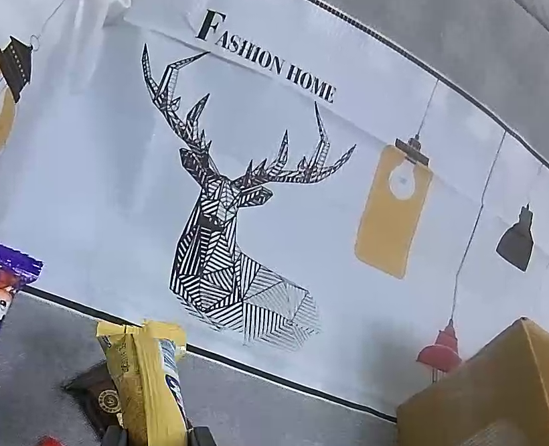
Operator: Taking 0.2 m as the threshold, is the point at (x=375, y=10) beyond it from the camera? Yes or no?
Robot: yes
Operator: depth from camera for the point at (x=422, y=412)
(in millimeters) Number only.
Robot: 359
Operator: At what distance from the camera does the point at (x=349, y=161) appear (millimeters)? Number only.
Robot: 437
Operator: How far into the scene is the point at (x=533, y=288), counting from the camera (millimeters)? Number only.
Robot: 527
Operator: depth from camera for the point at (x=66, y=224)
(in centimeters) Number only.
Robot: 31.5
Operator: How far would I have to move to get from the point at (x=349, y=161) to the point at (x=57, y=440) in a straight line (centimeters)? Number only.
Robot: 32.4
